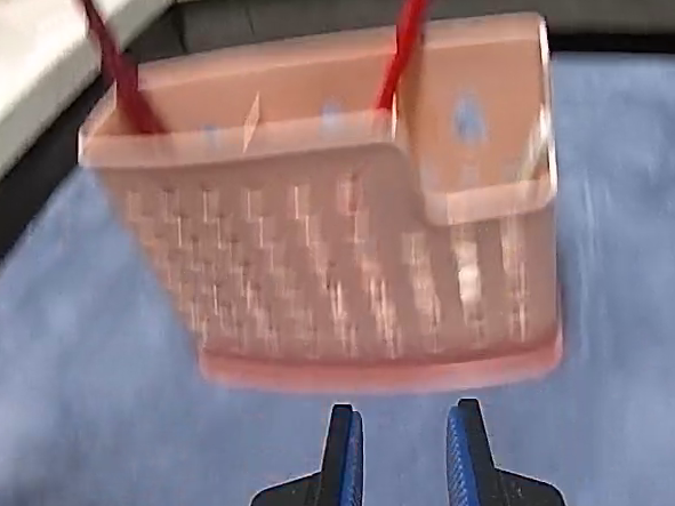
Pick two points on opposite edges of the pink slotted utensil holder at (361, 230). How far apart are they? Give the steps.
Real size ≈ 16.7 cm
Edges: (311, 37), (331, 391)
Size in pixels = √((331 − 311)² + (391 − 37)²) = 355 px
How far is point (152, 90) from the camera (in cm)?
30.4
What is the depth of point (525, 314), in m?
0.30
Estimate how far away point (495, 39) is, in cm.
27.2
